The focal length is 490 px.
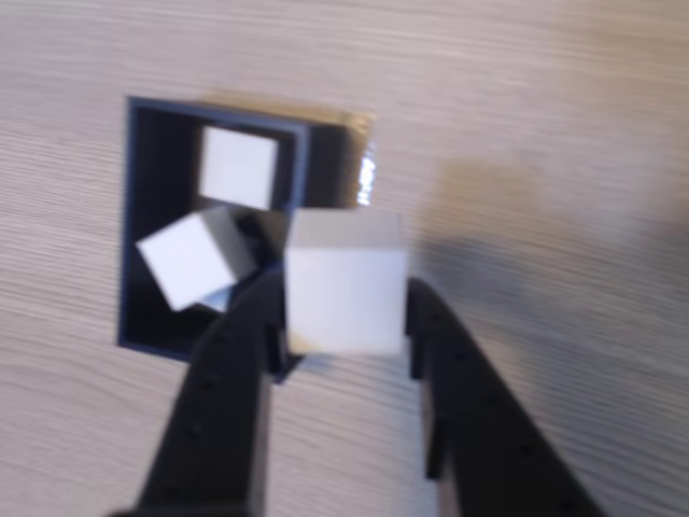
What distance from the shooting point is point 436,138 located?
0.181m

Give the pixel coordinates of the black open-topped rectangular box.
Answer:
[143,217]

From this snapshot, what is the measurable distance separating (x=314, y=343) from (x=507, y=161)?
106 millimetres

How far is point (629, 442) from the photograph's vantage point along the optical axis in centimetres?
17.6

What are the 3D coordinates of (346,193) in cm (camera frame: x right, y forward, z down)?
(0.4, 18.9, -2.0)

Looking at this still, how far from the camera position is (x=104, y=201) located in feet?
0.670

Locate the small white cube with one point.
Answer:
(346, 282)

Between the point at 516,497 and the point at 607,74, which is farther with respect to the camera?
the point at 607,74

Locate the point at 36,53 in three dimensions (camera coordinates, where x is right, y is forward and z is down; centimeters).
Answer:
(-15.2, 19.4, -9.7)

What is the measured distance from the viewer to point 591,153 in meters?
0.169

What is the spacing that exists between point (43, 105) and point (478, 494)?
0.239m

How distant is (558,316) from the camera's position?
0.179 metres

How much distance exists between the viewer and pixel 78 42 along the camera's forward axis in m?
0.193

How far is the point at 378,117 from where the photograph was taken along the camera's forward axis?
0.183m

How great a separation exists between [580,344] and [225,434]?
0.156m

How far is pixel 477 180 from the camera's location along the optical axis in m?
0.181

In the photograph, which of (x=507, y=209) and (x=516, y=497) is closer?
(x=516, y=497)

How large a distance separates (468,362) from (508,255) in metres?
0.097
